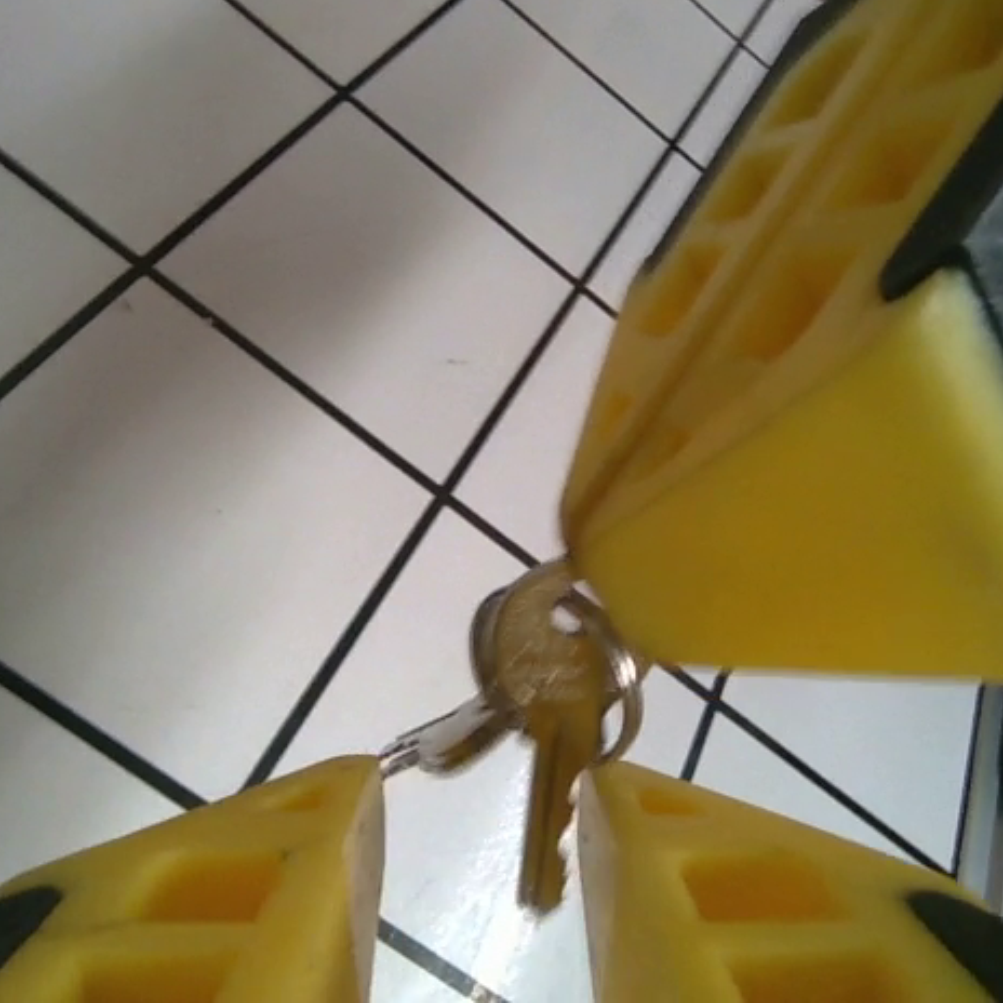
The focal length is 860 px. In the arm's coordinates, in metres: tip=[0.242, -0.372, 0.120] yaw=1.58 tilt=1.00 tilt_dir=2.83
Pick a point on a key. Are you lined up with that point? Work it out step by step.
Key: pixel (541, 723)
Spot straight below the gripper: (255, 855)
Error right in the picture ≈ 0.006 m
Error up in the picture ≈ 0.008 m
Picture right, in the arm's axes = (cos(yaw), sin(yaw)) = (cos(1.58), sin(1.58)) = (-0.009, 1.000)
Picture up, in the arm's axes = (-sin(yaw), cos(yaw)) = (-1.000, -0.009)
Move = error right × picture right + error up × picture up = 0.006 × (-0.009, 1.000) + 0.008 × (-1.000, -0.009) = (-0.008, 0.006) m
New position = tip + move = (0.242, -0.372) + (-0.008, 0.006) = (0.234, -0.366) m
Length of the move = √((-0.008)² + 0.006²) = 0.010 m
Lined up (within 0.02 m)? 0.010 < 0.02, so yes
